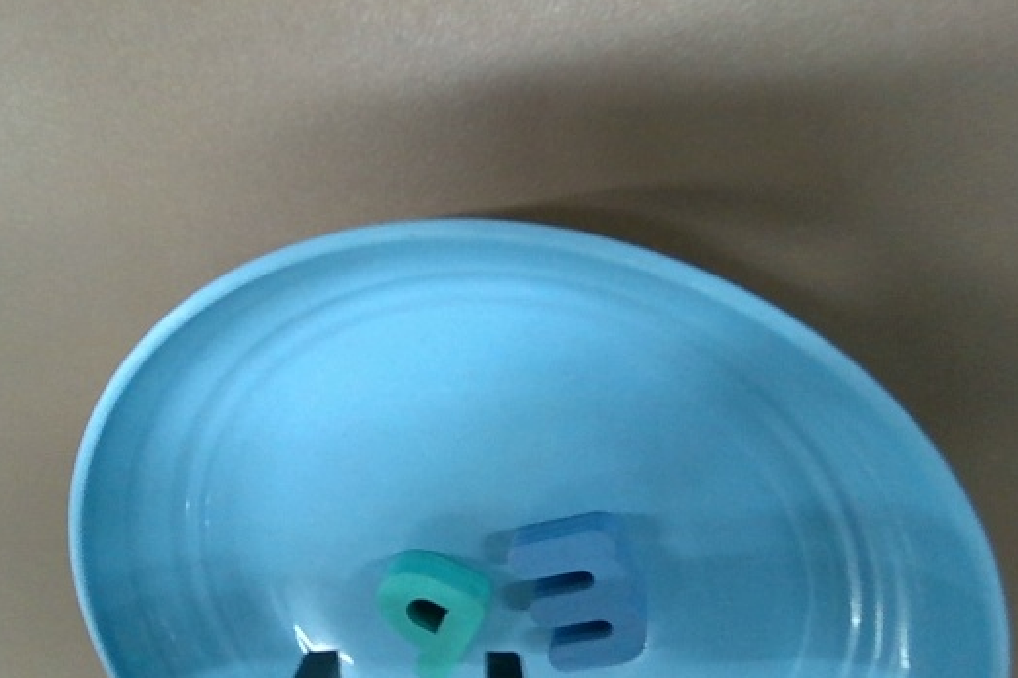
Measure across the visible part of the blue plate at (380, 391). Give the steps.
Actual size ~ 18.1 cm
Edge pixels: (73, 544), (985, 544)
Size in the image = 985 - 73 = 912 px
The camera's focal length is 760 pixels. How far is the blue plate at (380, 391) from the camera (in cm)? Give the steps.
Distance = focal length * actual size / size in the image = 760 * 18.1 / 912 = 15.1 cm
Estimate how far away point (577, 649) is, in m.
0.171
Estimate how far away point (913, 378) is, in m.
0.142
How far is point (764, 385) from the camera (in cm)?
13.4
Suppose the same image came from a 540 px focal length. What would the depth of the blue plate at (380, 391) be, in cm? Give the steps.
Distance = focal length * actual size / size in the image = 540 * 18.1 / 912 = 10.7 cm
